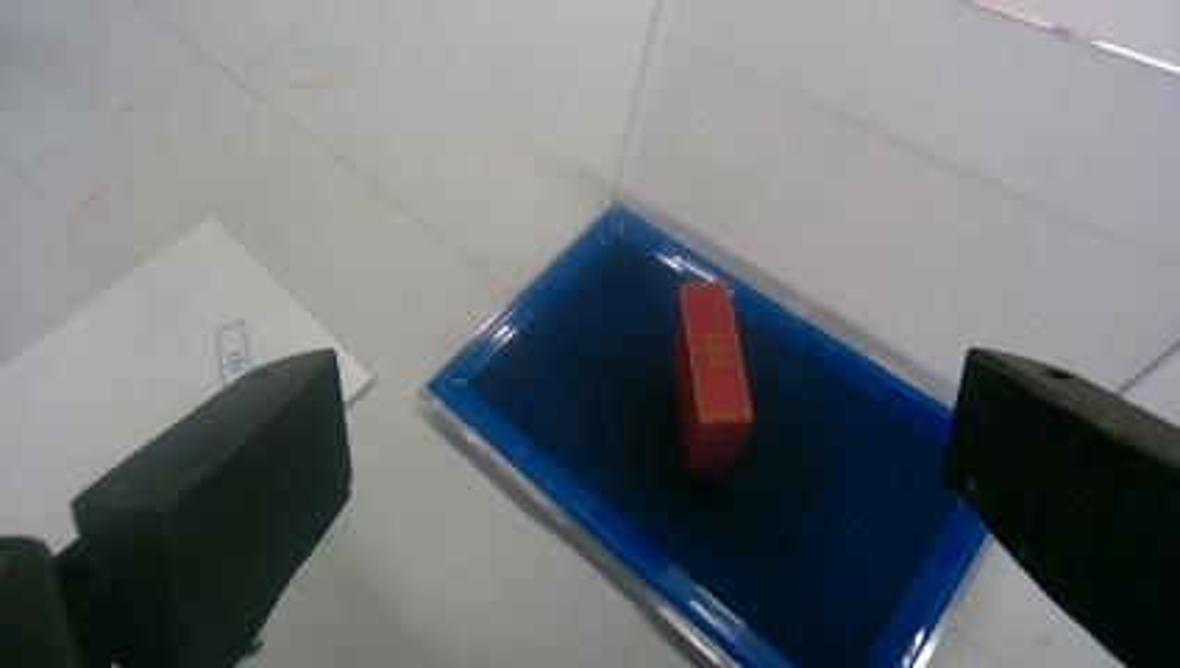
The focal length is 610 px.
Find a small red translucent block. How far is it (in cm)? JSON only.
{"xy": [711, 368], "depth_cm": 12.1}
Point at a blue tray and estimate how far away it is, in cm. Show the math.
Position in the image: (800, 563)
Endpoints: (534, 282), (933, 624)
Size in the image = √((933 - 534)² + (624 - 282)²) = 526 px
Physical size ≈ 13.2 cm
Depth = focal length · physical size / size in the image = 610 · 13.2 / 526 = 15.3 cm
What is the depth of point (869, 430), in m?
0.154
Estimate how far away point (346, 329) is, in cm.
20.1
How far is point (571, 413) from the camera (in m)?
0.163
